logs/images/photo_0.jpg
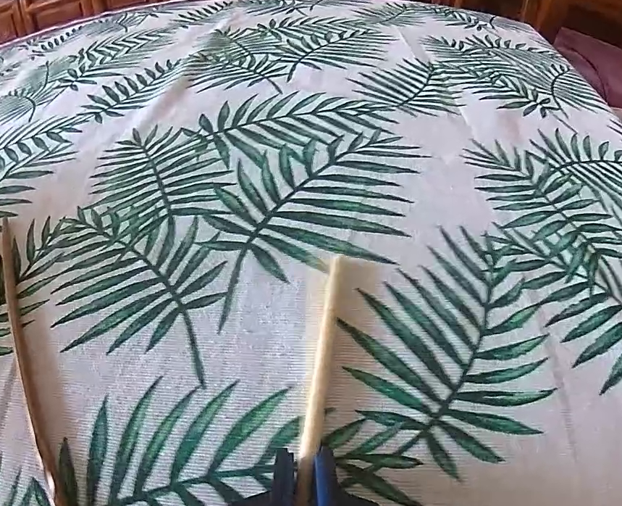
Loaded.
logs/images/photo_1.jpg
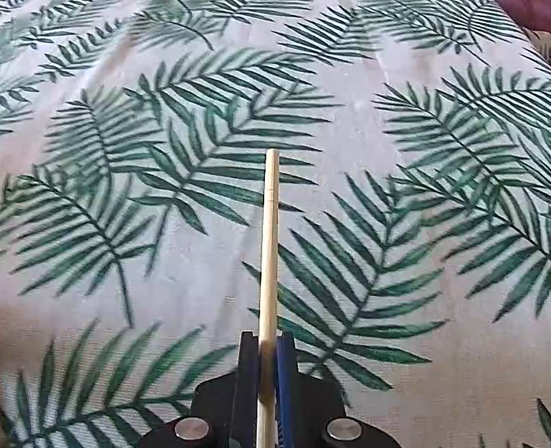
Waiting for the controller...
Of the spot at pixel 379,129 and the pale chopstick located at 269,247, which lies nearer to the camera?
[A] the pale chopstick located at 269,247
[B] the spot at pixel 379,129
A
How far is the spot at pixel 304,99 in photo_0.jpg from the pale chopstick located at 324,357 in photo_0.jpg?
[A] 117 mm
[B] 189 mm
B
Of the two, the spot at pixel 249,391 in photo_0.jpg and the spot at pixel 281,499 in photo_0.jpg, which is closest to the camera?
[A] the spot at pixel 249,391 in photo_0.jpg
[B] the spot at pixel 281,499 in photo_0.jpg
B
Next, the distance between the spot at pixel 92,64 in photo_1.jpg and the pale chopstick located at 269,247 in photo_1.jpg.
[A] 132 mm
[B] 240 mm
B
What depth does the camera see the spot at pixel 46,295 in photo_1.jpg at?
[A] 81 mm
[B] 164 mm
B
